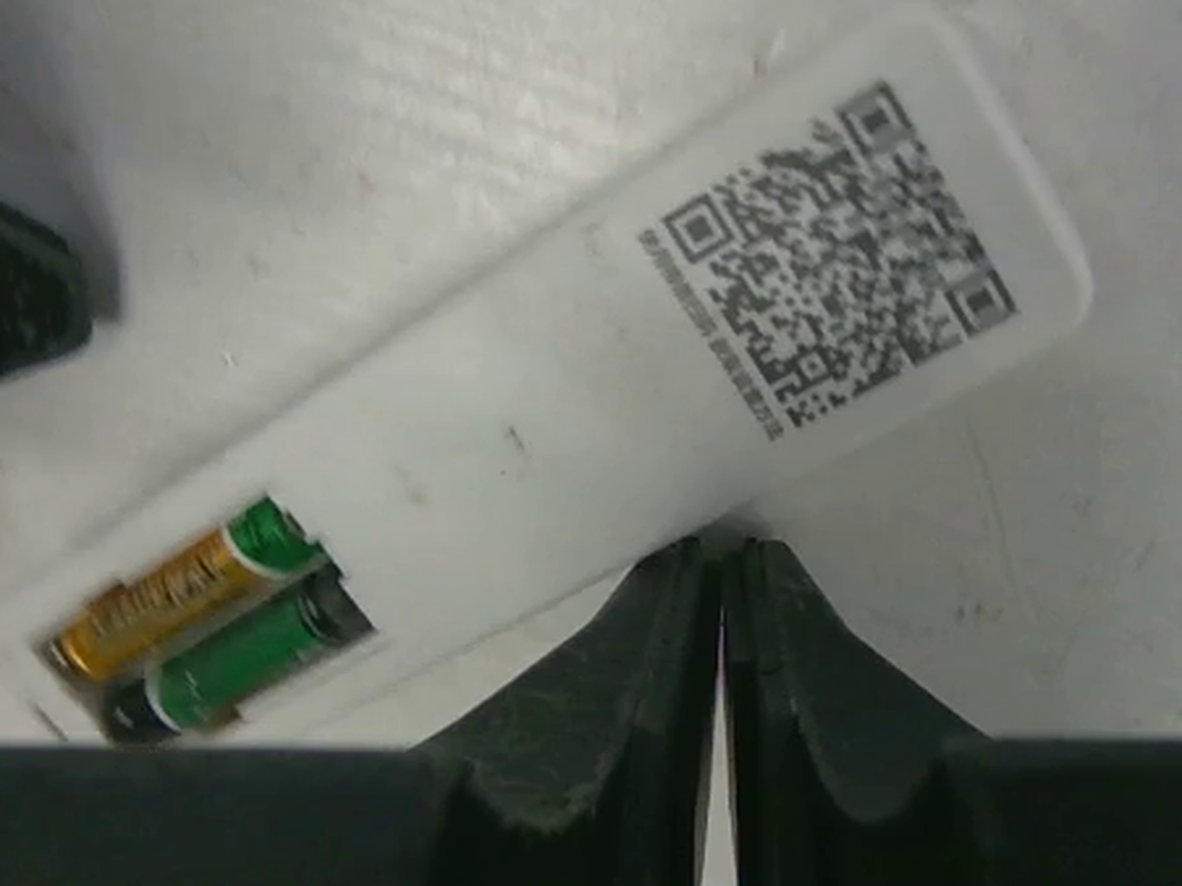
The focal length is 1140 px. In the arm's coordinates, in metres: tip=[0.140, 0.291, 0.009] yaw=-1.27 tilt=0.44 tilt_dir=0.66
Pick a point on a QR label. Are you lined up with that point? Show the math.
QR label: pixel (821, 260)
Going straight down, the gripper lands at: (720, 549)
Error right in the picture: about 0.012 m
Error up in the picture: about 0.041 m
Picture right, in the arm's axes = (cos(yaw), sin(yaw)) = (cos(-1.27), sin(-1.27)) = (0.296, -0.955)
Picture up, in the arm's axes = (-sin(yaw), cos(yaw)) = (0.955, 0.296)
Move = error right * picture right + error up * picture up = 0.012 * (0.296, -0.955) + 0.041 * (0.955, 0.296) = (0.043, 0.001) m
New position = tip + move = (0.140, 0.291) + (0.043, 0.001) = (0.183, 0.292) m
Length of the move = sqrt(0.043^2 + 0.001^2) = 0.043 m
Lined up (within 0.02 m)? 0.043 >= 0.02, so no
